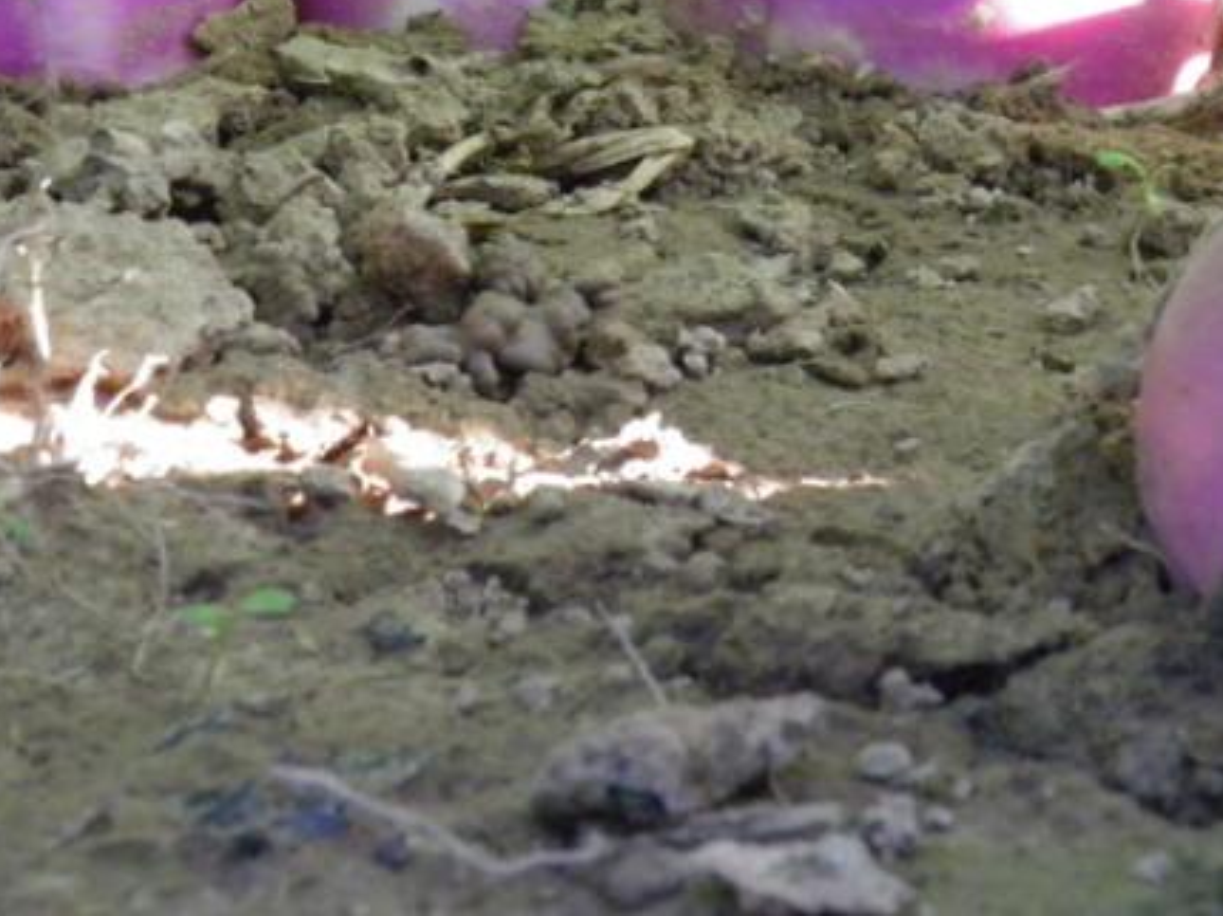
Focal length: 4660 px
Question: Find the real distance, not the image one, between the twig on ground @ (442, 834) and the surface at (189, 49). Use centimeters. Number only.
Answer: 30.4

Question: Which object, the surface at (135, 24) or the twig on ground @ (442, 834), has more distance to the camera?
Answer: surface at (135, 24)

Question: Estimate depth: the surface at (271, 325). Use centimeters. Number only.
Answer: 67.0

